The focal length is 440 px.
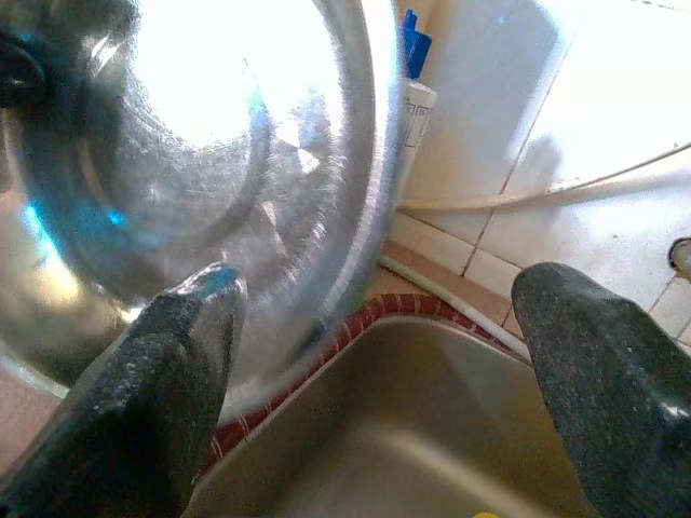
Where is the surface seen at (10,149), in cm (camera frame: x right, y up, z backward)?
(-12.1, 3.7, -15.4)

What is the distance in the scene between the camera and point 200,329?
7.2 centimetres

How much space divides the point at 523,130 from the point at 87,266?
0.371m

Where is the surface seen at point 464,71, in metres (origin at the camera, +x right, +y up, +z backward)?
(0.112, 0.173, -0.411)

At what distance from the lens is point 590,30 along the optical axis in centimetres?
36.0

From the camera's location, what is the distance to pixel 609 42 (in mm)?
355

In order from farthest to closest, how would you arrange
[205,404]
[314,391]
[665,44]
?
[665,44]
[314,391]
[205,404]

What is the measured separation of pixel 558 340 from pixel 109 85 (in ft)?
0.509

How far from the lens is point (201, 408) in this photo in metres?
0.074

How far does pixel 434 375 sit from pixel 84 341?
0.305 meters

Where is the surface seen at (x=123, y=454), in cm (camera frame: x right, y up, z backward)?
(-2.9, -2.6, -5.6)

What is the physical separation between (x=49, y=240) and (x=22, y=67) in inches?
2.36

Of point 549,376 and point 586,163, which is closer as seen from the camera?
point 549,376

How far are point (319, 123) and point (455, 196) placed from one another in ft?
1.143

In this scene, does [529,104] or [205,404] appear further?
[529,104]

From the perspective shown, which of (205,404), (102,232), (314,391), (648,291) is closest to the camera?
(205,404)

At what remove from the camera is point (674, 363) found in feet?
0.203

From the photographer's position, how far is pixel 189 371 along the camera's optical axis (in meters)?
0.068

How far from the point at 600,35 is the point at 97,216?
1.303ft

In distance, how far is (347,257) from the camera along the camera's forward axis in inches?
4.04

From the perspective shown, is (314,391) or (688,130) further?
(688,130)

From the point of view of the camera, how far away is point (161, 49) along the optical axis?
133 millimetres

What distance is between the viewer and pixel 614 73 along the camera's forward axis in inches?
14.07
